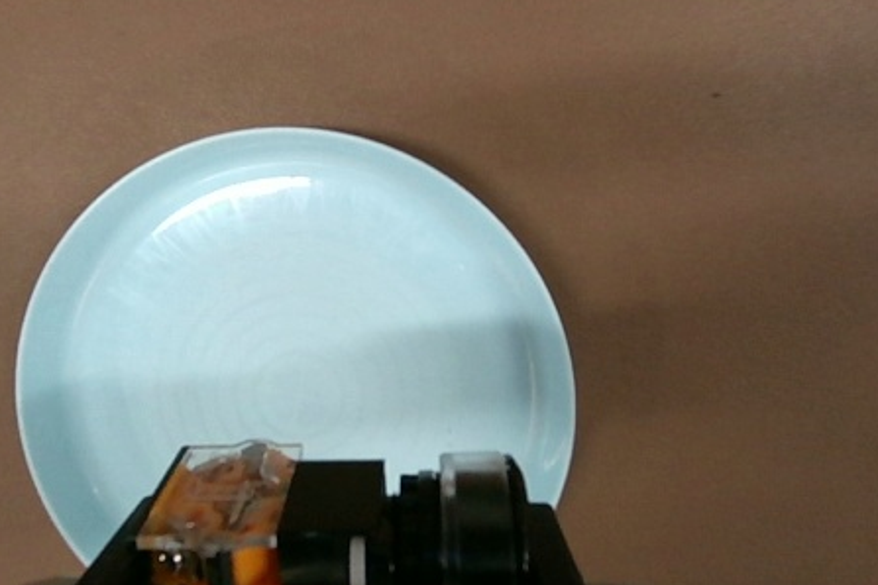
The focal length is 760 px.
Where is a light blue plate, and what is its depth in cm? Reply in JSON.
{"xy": [305, 289], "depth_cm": 25.8}
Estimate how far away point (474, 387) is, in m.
0.26
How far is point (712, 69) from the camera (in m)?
0.24
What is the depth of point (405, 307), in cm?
25.6
